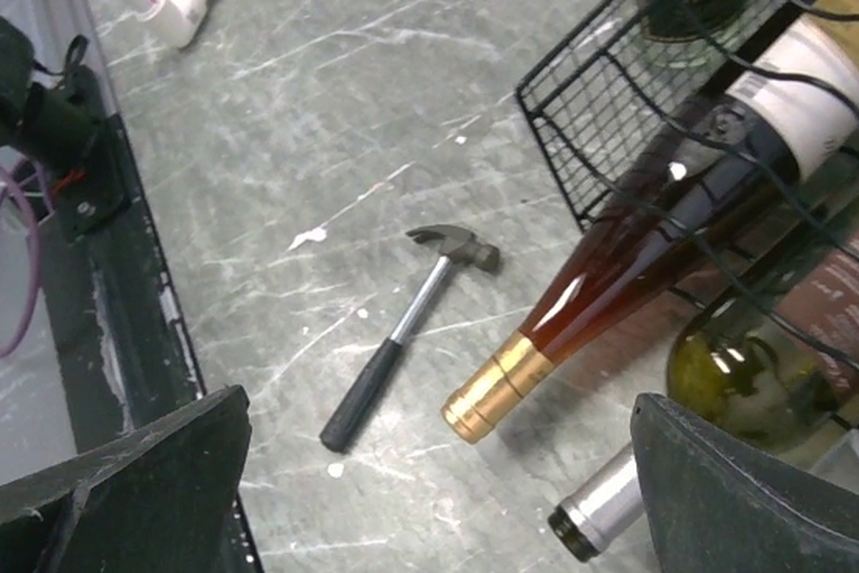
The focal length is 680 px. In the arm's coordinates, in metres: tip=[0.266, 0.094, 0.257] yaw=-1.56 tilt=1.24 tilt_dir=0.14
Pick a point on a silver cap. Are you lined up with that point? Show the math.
Silver cap: at (607, 506)
Where the gripper would land if it went straight down: (592, 493)
Gap right in the picture ≈ 0.007 m
Gap up in the picture ≈ -0.006 m
Picture right, in the arm's axes = (cos(yaw), sin(yaw)) = (cos(-1.56), sin(-1.56)) = (0.011, -1.000)
Picture up, in the arm's axes = (-sin(yaw), cos(yaw)) = (1.000, 0.011)
Move = gap right * picture right + gap up * picture up = 0.007 * (0.011, -1.000) + (-0.006) * (1.000, 0.011) = (-0.006, -0.007) m
Target = tip + move = (0.266, 0.094) + (-0.006, -0.007) = (0.260, 0.087) m
Length of the move = sqrt((-0.006)^2 + (-0.007)^2) = 0.009 m
Lined up (within 0.02 m)? 0.009 < 0.02, so yes
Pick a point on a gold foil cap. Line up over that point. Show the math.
Gold foil cap: at (500, 386)
Where the gripper would land if it went straight down: (592, 493)
Gap right in the picture ≈ -0.048 m
Gap up in the picture ≈ 0.059 m
Picture right, in the arm's axes = (cos(yaw), sin(yaw)) = (cos(-1.56), sin(-1.56)) = (0.011, -1.000)
Picture up, in the arm's axes = (-sin(yaw), cos(yaw)) = (1.000, 0.011)
Move = gap right * picture right + gap up * picture up = -0.048 * (0.011, -1.000) + 0.059 * (1.000, 0.011) = (0.058, 0.049) m
Target = tip + move = (0.266, 0.094) + (0.058, 0.049) = (0.324, 0.143) m
Length of the move = sqrt(0.058^2 + 0.049^2) = 0.076 m
Lined up to begin with (within 0.02 m)? 0.076 >= 0.02, so no
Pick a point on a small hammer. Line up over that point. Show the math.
Small hammer: at (405, 335)
Where the gripper would land if it went straight down: (592, 493)
Gap right in the picture ≈ -0.125 m
Gap up in the picture ≈ 0.110 m
Picture right, in the arm's axes = (cos(yaw), sin(yaw)) = (cos(-1.56), sin(-1.56)) = (0.011, -1.000)
Picture up, in the arm's axes = (-sin(yaw), cos(yaw)) = (1.000, 0.011)
Move = gap right * picture right + gap up * picture up = -0.125 * (0.011, -1.000) + 0.110 * (1.000, 0.011) = (0.109, 0.126) m
Target = tip + move = (0.266, 0.094) + (0.109, 0.126) = (0.375, 0.220) m
Length of the move = sqrt(0.109^2 + 0.126^2) = 0.167 m
Lined up to begin with (within 0.02 m)? 0.167 >= 0.02, so no
